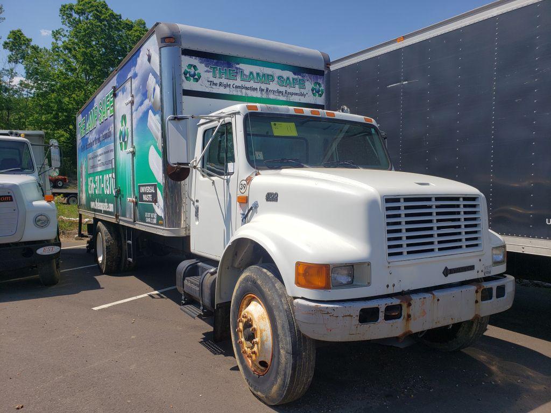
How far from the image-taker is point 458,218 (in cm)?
337

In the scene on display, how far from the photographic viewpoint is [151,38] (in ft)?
17.6

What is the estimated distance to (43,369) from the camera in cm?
395

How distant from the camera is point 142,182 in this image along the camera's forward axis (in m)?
6.04

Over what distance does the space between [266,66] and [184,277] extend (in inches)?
112

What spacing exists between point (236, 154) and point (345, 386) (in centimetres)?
232

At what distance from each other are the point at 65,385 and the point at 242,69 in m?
3.93

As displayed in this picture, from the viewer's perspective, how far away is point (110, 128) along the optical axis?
24.7 ft

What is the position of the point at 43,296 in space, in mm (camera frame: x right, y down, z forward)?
(-3624, 1410, 6617)

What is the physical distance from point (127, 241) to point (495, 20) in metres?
6.41

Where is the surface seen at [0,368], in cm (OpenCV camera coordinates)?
(-258, 152, 396)

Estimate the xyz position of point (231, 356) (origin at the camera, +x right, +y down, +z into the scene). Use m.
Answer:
(-0.45, 1.52, 4.27)

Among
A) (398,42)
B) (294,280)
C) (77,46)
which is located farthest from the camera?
(77,46)

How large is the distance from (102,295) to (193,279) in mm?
2815

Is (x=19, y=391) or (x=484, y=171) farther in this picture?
(x=484, y=171)

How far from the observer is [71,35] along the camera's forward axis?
1344 inches

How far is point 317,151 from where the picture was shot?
432 cm

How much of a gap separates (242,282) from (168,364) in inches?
50.8

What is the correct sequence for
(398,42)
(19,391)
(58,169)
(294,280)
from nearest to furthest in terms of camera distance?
(294,280), (19,391), (398,42), (58,169)

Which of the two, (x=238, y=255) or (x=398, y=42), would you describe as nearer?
(x=238, y=255)

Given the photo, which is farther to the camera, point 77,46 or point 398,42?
point 77,46

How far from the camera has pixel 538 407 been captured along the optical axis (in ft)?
10.7

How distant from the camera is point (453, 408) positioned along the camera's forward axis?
3.25 m
